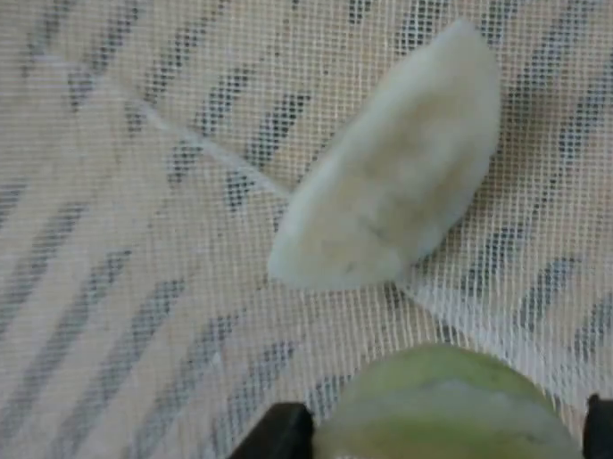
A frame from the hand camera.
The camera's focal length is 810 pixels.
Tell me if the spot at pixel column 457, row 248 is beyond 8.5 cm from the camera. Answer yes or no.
Yes
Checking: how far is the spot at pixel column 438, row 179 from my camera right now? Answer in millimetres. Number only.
163
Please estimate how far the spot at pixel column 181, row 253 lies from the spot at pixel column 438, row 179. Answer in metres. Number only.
0.055
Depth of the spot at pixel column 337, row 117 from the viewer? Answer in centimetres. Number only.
17.1
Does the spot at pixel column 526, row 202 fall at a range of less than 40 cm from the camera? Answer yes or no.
Yes
